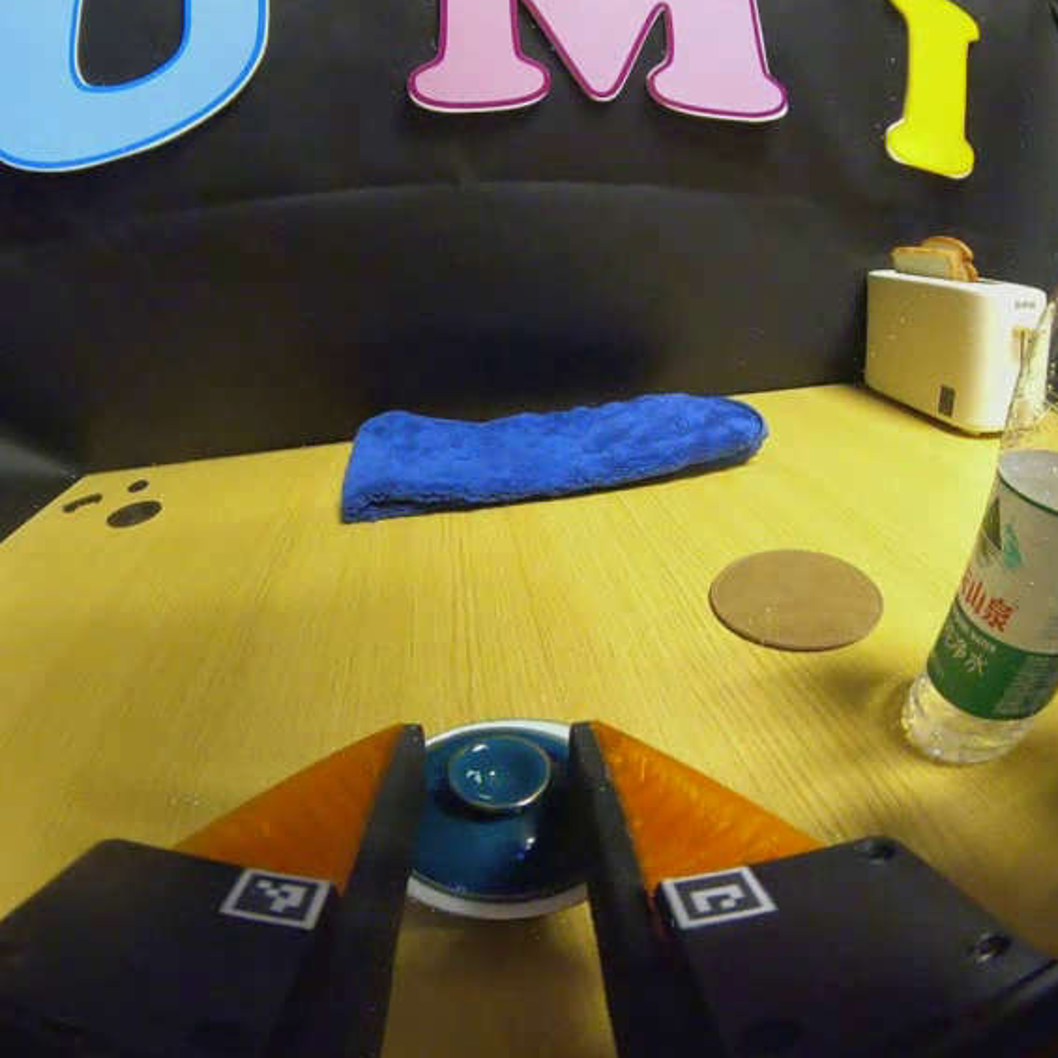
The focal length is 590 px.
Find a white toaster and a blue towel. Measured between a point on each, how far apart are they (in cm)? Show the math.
White toaster: at (950, 332), depth ≈ 43.7 cm
Blue towel: at (426, 463), depth ≈ 48.5 cm
Offset across the image ≈ 52.8 cm
Depth offset = 48.5 − 43.7 = 4.8 cm
Distance = √(offset across the image² + depth offset²) = √(52.8² + 4.8²) = 53.0 cm
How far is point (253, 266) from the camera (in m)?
0.472
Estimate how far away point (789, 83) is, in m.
0.430
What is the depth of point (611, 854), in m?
0.079
